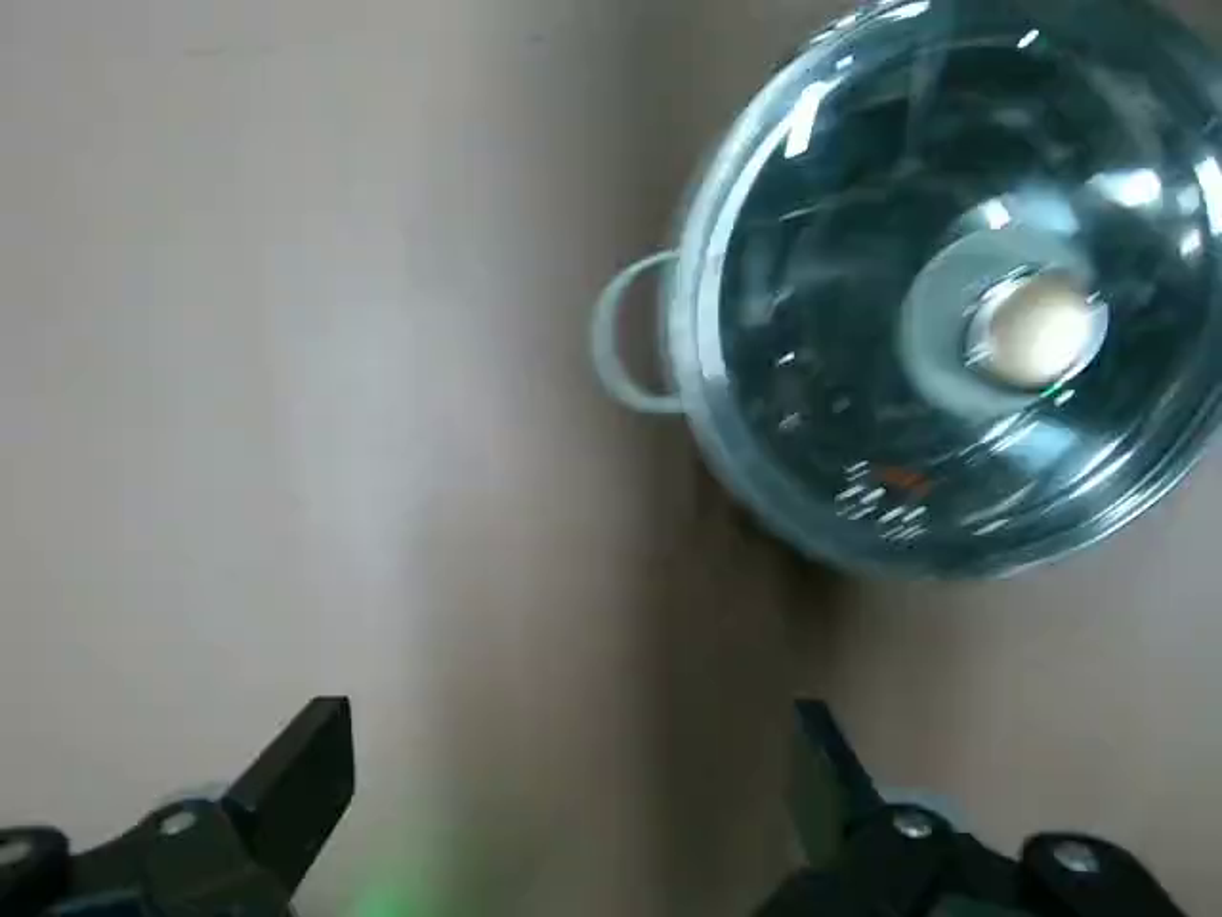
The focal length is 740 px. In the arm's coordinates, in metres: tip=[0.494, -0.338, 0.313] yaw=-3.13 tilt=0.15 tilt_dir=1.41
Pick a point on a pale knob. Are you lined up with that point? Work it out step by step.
Pale knob: at (1035, 331)
Spot straight below the gripper: (622, 414)
Gap right in the picture ≈ 0.144 m
Gap up in the picture ≈ 0.068 m
Picture right, in the arm's axes = (cos(yaw), sin(yaw)) = (cos(-3.13), sin(-3.13)) = (-1.000, -0.012)
Picture up, in the arm's axes = (-sin(yaw), cos(yaw)) = (0.012, -1.000)
Move = gap right × picture right + gap up × picture up = 0.144 × (-1.000, -0.012) + 0.068 × (0.012, -1.000) = (-0.143, -0.070) m
New position = tip + move = (0.494, -0.338) + (-0.143, -0.070) = (0.351, -0.408) m
Distance to move = √((-0.143)² + (-0.070)²) = 0.159 m
Lined up (within 0.02 m)? 0.159 ≥ 0.02, so no
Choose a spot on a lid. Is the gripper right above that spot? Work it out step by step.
Lid: at (955, 287)
Spot straight below the gripper: (622, 414)
Gap right in the picture ≈ 0.124 m
Gap up in the picture ≈ 0.082 m
Picture right, in the arm's axes = (cos(yaw), sin(yaw)) = (cos(-3.13), sin(-3.13)) = (-1.000, -0.012)
Picture up, in the arm's axes = (-sin(yaw), cos(yaw)) = (0.012, -1.000)
Move = gap right × picture right + gap up × picture up = 0.124 × (-1.000, -0.012) + 0.082 × (0.012, -1.000) = (-0.123, -0.083) m
New position = tip + move = (0.494, -0.338) + (-0.123, -0.083) = (0.371, -0.421) m
Distance to move = √((-0.123)² + (-0.083)²) = 0.148 m
Lined up (within 0.02 m)? 0.148 ≥ 0.02, so no
